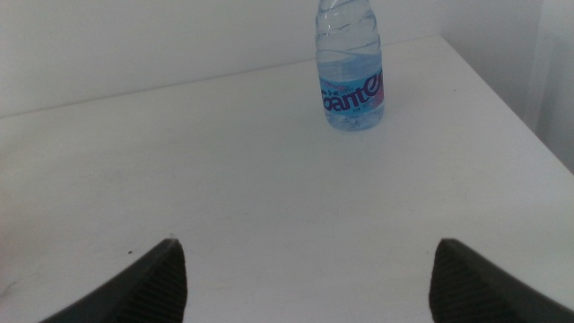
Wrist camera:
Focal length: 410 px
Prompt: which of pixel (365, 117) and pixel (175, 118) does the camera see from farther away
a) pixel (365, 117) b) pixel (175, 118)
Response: b) pixel (175, 118)

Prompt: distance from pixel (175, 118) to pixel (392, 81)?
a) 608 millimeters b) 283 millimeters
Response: b) 283 millimeters

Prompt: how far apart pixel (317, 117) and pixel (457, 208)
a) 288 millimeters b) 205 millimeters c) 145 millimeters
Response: b) 205 millimeters

